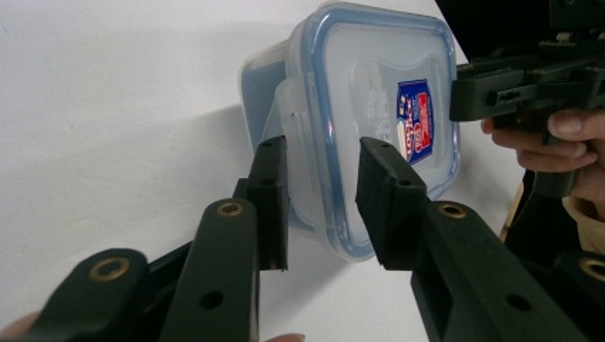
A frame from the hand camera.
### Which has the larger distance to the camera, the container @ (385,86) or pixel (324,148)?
the container @ (385,86)

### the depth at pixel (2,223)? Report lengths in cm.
about 9.1 cm

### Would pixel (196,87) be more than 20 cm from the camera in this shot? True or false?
false

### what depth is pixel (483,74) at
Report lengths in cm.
about 16.9 cm

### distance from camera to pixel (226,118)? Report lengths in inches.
about 6.0 in

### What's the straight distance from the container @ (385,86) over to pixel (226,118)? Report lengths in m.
about 0.077 m

